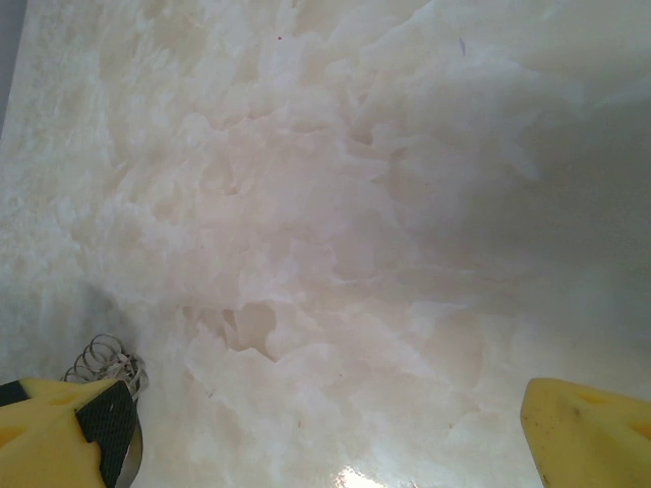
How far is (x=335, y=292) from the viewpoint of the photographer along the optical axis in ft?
0.581

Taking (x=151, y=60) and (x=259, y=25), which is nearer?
(x=259, y=25)

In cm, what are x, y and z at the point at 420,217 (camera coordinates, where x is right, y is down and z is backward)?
(3.7, -1.2, -15.8)

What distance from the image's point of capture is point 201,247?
237mm

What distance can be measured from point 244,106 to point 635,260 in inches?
7.85

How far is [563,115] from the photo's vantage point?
0.434 feet

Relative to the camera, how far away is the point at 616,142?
0.123 meters

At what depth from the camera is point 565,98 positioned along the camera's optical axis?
5.23 inches

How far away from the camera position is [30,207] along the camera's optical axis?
42.0 cm

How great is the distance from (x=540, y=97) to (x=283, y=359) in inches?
5.93

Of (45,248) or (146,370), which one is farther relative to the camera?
(45,248)

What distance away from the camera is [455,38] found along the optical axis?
159mm

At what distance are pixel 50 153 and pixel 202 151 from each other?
10.37 inches

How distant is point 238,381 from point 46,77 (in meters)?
0.445

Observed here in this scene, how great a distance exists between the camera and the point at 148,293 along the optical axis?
264 mm

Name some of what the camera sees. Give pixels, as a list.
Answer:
- rings [101, 356]

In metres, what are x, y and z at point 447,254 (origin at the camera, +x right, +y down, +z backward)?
(0.045, 0.002, -0.150)

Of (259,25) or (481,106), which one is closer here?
(481,106)
